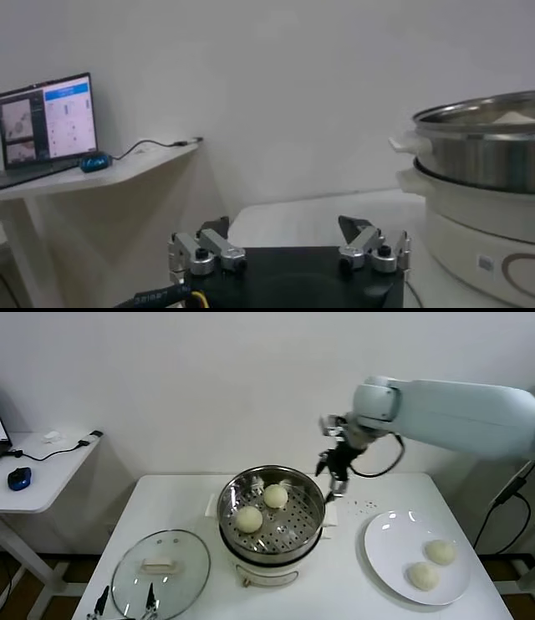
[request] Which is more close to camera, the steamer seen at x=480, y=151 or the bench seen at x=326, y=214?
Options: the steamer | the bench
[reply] the steamer
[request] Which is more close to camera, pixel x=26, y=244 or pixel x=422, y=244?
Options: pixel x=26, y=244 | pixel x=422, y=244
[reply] pixel x=422, y=244
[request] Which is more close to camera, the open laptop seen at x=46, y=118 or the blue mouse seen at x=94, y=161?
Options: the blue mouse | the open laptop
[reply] the blue mouse
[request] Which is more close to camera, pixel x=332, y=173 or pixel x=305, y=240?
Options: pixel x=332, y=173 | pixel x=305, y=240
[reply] pixel x=305, y=240
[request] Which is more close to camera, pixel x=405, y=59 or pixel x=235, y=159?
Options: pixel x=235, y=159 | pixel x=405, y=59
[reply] pixel x=405, y=59
